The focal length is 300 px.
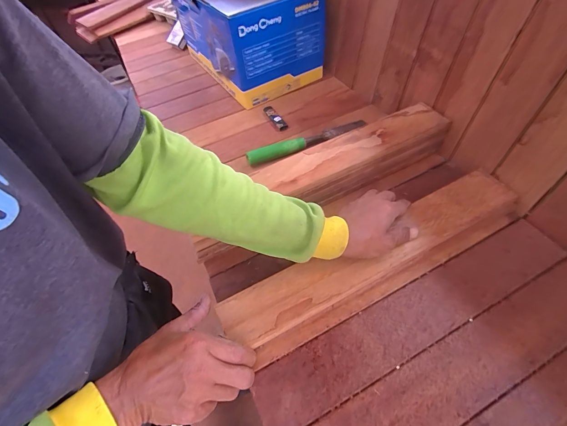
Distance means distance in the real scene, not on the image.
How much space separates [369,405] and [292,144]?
0.388 meters

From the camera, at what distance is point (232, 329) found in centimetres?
32.9

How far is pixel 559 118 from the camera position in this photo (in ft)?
1.124

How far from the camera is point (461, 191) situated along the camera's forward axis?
0.421m

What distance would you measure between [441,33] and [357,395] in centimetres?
49.2

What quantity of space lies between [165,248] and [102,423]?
1.018m

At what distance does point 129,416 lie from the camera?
25.9 centimetres

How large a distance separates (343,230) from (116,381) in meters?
0.265

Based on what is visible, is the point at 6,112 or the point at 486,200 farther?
the point at 486,200

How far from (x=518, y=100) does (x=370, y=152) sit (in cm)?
18.7

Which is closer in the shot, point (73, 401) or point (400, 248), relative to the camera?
point (73, 401)

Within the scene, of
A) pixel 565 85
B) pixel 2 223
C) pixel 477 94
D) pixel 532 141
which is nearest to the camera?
pixel 2 223

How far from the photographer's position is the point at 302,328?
34.7 centimetres

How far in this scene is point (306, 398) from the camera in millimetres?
304

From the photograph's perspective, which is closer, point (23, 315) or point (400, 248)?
point (23, 315)

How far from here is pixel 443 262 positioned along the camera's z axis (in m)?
0.383

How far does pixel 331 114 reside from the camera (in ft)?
1.974

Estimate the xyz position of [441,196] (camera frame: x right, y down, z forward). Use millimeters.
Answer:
(222, -23, 416)

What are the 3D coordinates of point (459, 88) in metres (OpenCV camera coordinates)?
(0.265, -0.187, 0.443)

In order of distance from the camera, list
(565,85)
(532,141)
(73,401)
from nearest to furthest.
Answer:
1. (73,401)
2. (565,85)
3. (532,141)

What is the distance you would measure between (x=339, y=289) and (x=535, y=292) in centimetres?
23.2

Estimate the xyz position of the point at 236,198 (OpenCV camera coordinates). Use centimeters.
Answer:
(-4.7, -1.5, 29.2)

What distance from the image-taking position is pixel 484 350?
0.316 metres
